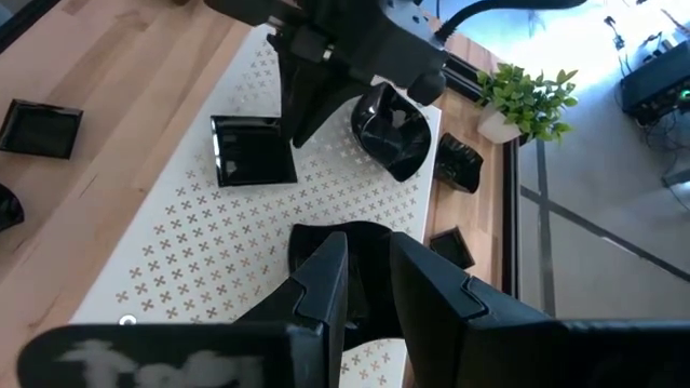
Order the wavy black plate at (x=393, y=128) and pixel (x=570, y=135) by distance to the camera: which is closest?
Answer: The wavy black plate at (x=393, y=128), by the look of it.
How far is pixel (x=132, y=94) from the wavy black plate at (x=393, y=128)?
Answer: I'd say 33.0 cm.
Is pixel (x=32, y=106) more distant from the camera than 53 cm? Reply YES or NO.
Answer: NO
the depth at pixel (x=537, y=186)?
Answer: Approximately 211.8 cm.
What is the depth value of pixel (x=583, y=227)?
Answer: Approximately 214.9 cm.
